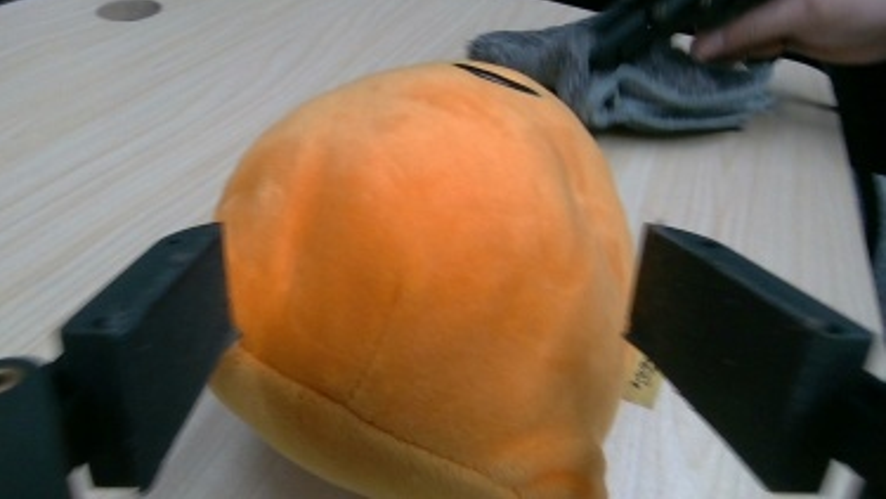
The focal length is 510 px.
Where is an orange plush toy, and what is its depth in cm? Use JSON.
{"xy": [428, 242], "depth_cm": 10.3}
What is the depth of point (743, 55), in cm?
30.4
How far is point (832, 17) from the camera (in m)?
0.27
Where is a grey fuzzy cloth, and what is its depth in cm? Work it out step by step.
Position in the image: (665, 93)
Endpoints: (472, 43), (753, 115)
Size in the image = sqrt((753 - 472)^2 + (115 - 43)^2) = 290 px
Real size: about 18.7 cm
Depth = focal length * real size / size in the image = 510 * 18.7 / 290 = 32.9 cm
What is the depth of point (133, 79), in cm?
33.9
